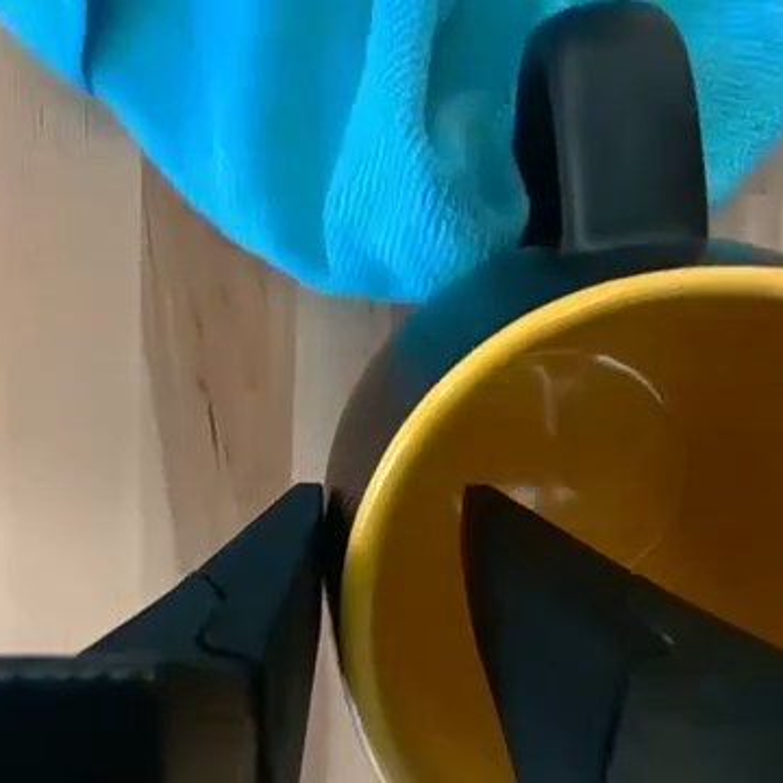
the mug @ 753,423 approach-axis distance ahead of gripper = 2.4 centimeters
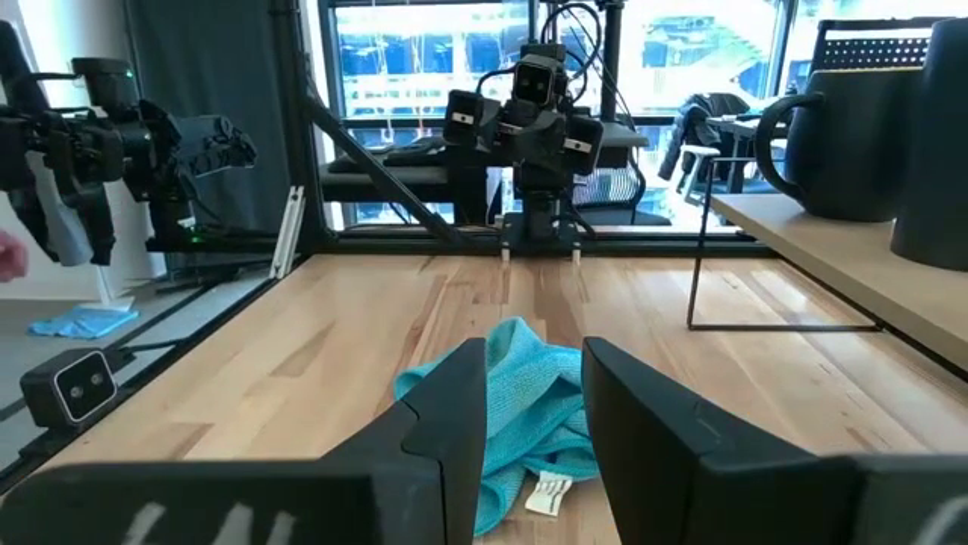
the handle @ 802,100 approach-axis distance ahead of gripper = 28.2 centimeters
